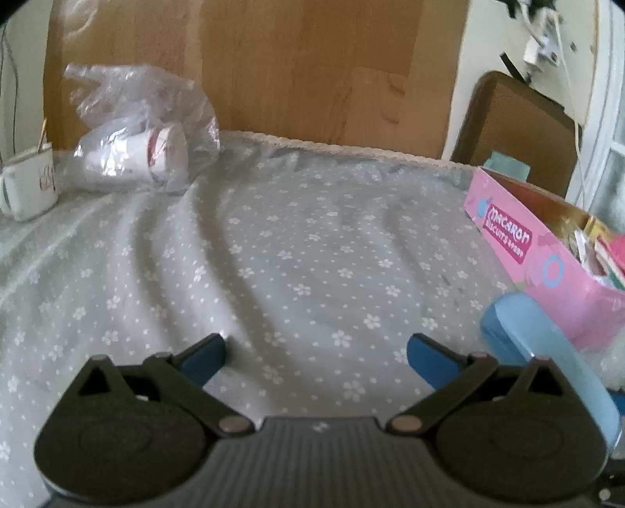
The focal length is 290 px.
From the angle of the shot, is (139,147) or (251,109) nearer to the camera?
(139,147)

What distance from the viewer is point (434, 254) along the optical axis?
26.7cm

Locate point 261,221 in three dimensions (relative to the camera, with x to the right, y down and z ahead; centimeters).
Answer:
(-5.0, -3.2, 27.9)

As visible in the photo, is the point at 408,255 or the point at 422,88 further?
the point at 422,88

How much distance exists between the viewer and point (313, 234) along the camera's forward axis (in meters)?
0.268

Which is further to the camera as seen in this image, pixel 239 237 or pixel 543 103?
pixel 543 103

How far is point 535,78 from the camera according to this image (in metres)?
0.364

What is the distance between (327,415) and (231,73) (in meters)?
0.436

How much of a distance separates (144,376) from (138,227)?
0.198 meters

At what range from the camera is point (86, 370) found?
66 millimetres

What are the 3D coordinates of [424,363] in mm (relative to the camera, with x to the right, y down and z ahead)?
(51, 49, 119)

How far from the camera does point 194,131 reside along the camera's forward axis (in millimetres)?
352

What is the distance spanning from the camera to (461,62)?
0.363 meters

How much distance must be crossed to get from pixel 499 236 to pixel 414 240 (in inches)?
4.29

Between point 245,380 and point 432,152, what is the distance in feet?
1.562

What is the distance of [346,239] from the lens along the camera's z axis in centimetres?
26.7

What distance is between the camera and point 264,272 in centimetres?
21.2

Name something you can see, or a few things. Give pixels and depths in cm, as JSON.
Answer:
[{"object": "pink tin", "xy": [509, 234], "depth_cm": 26.2}]
